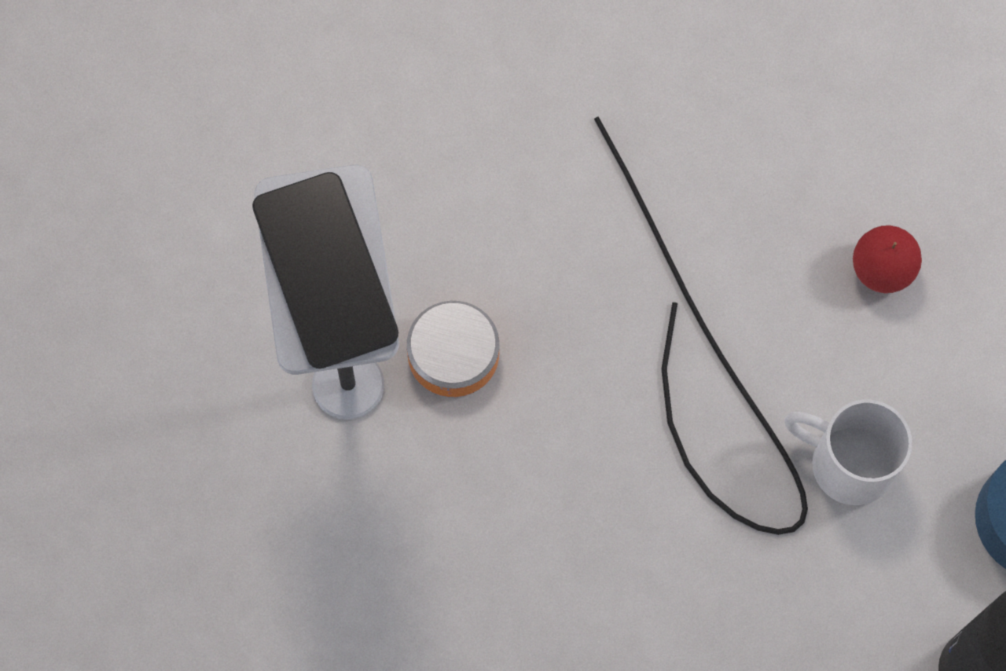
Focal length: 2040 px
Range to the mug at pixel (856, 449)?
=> Approximately 1.87m
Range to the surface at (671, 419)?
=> Approximately 1.87m
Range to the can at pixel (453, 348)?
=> Approximately 1.86m
